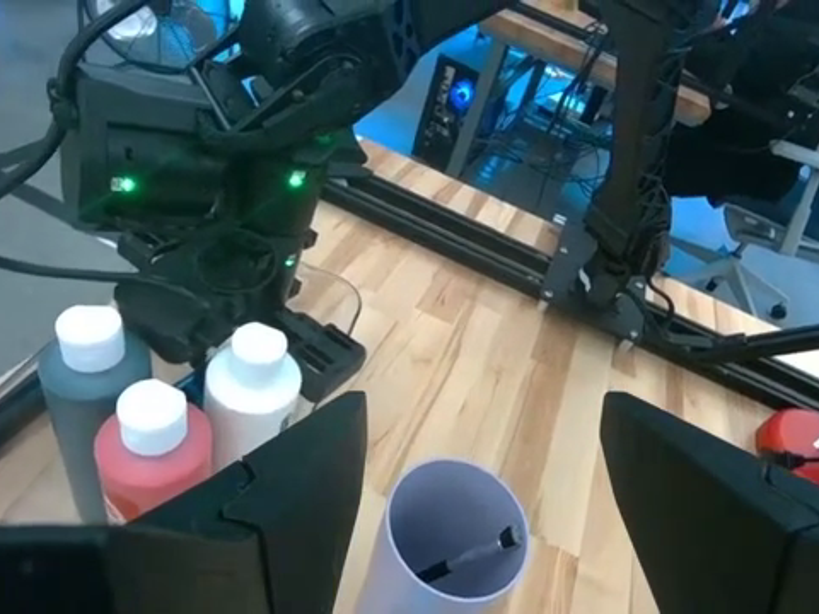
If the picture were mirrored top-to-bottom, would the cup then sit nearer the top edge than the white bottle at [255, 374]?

yes

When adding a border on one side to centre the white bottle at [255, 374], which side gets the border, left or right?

left

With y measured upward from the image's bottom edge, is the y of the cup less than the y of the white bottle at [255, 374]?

yes

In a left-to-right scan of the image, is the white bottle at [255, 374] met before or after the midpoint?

before

